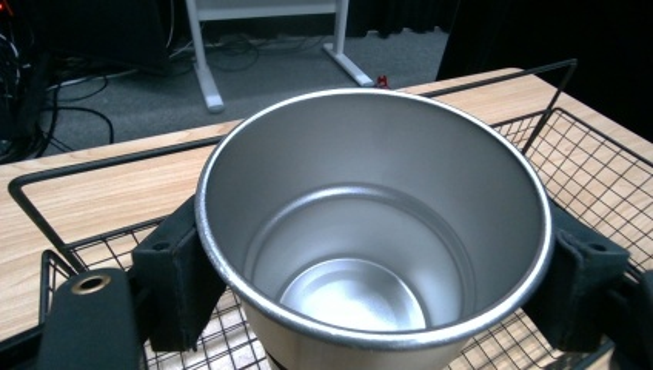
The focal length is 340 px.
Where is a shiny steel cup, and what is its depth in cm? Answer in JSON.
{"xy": [373, 204], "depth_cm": 11.3}
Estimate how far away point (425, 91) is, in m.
0.440
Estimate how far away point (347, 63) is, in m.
1.747
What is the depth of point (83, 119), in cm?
131.8
